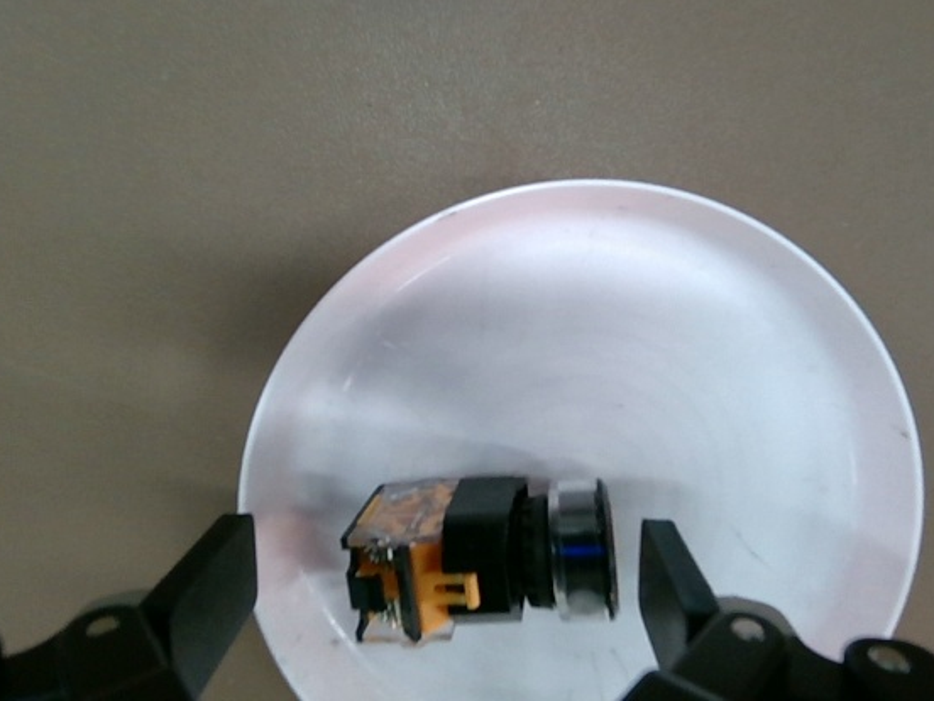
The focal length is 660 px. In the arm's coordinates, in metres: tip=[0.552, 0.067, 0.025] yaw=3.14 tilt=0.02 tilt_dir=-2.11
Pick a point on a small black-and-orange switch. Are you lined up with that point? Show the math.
Small black-and-orange switch: pixel (476, 554)
Where the gripper would land: (453, 535)
Gap right in the picture ≈ 0.006 m
Gap up in the picture ≈ -0.003 m
Picture right, in the arm's axes = (cos(yaw), sin(yaw)) = (cos(3.14), sin(3.14)) = (-1.000, 0.002)
Picture up, in the arm's axes = (-sin(yaw), cos(yaw)) = (-0.002, -1.000)
Move = gap right · picture right + gap up · picture up = 0.006 · (-1.000, 0.002) + (-0.003) · (-0.002, -1.000) = (-0.006, 0.003) m
New position = tip + move = (0.552, 0.067) + (-0.006, 0.003) = (0.546, 0.070) m
Length of the move = √((-0.006)² + 0.003²) = 0.007 m
Lined up (within 0.02 m)? 0.007 < 0.02, so yes
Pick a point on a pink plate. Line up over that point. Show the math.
Pink plate: pixel (664, 327)
Where the gripper would land: (453, 535)
Gap right in the picture ≈ 0.060 m
Gap up in the picture ≈ 0.048 m
Picture right, in the arm's axes = (cos(yaw), sin(yaw)) = (cos(3.14), sin(3.14)) = (-1.000, 0.002)
Picture up, in the arm's axes = (-sin(yaw), cos(yaw)) = (-0.002, -1.000)
Move = gap right · picture right + gap up · picture up = 0.060 · (-1.000, 0.002) + 0.048 · (-0.002, -1.000) = (-0.060, -0.048) m
New position = tip + move = (0.552, 0.067) + (-0.060, -0.048) = (0.492, 0.019) m
Length of the move = √((-0.060)² + (-0.048)²) = 0.077 m
Lined up before moving (within 0.02 m)? 0.077 ≥ 0.02, so no
